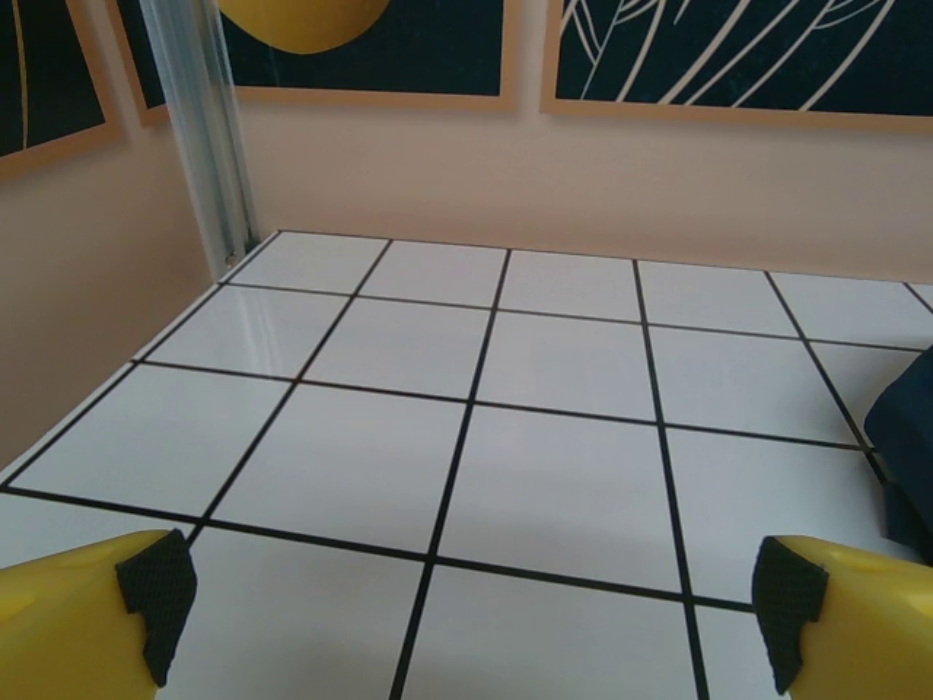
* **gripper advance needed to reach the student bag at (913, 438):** 12.7 cm
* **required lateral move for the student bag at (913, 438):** right
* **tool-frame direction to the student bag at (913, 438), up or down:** down
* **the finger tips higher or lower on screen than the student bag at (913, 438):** lower
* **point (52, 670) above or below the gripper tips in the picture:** below
